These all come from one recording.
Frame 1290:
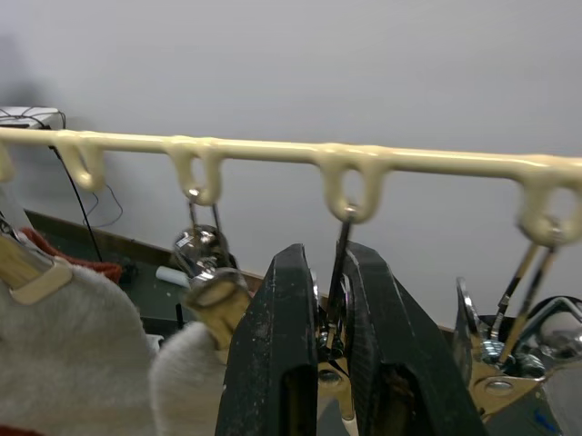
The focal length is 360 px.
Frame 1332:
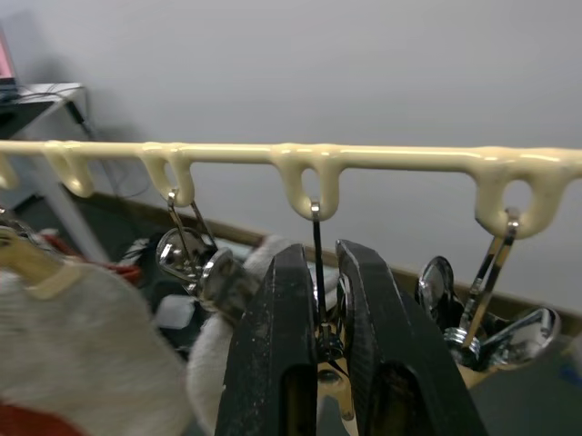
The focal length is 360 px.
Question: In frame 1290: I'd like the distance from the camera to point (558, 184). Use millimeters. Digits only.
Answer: 78

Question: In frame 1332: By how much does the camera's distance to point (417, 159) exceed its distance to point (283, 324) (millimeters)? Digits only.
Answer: 30

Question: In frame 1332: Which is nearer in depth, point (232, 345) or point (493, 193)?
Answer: point (232, 345)

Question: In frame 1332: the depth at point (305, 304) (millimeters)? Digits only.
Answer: 70

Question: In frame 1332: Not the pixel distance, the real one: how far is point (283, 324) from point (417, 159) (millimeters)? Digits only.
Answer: 59

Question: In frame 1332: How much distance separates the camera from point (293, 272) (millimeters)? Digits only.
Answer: 79

